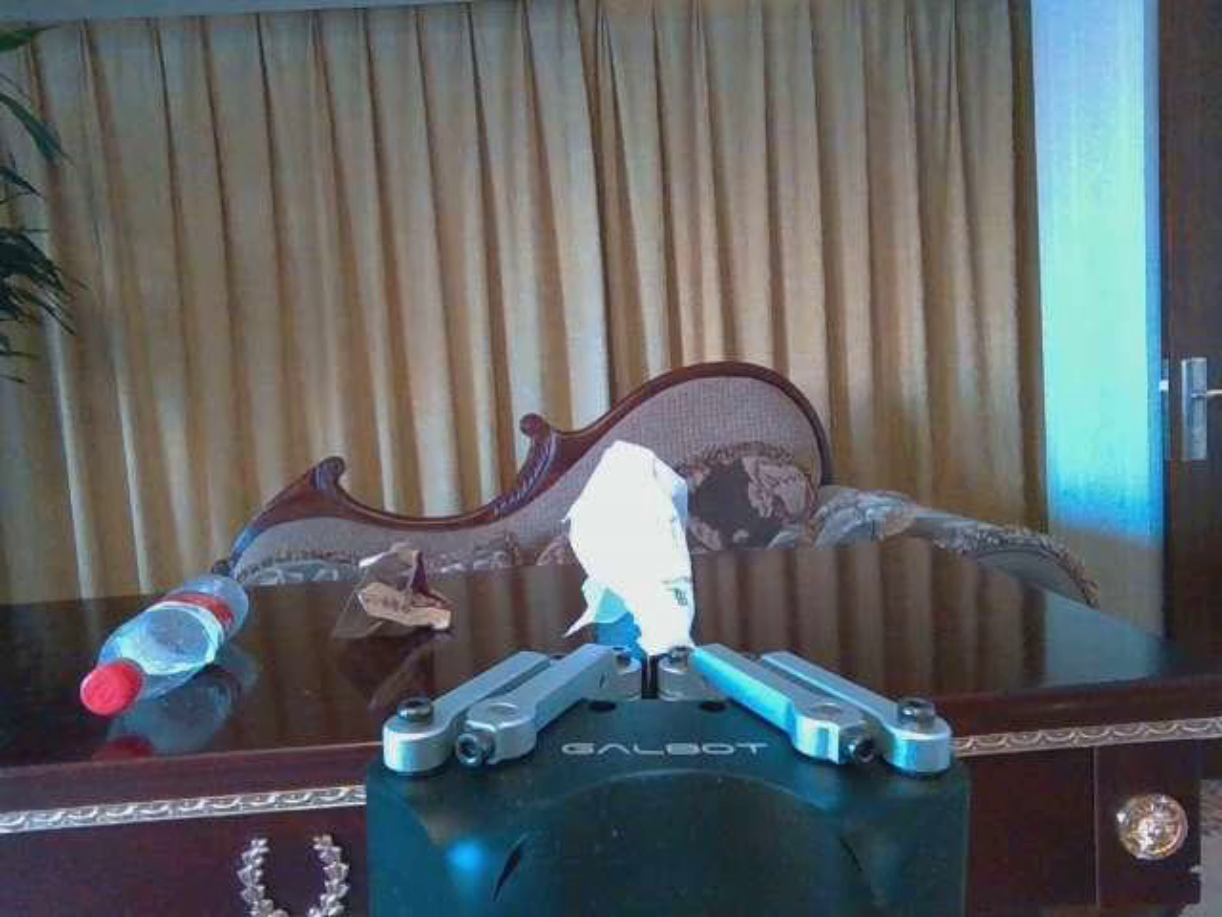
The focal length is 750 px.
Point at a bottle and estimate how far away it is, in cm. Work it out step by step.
Position in the image: (159, 648)
Edges: (141, 614), (186, 680)
Span in pixels = √((186 - 141)² + (680 - 614)²) = 80 px
Real span ≈ 5.9 cm
Depth = focal length · real span / span in pixels = 750 · 5.9 / 80 = 55.3 cm
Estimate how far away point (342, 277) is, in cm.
253.7
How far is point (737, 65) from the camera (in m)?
2.573
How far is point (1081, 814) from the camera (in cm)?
47.1
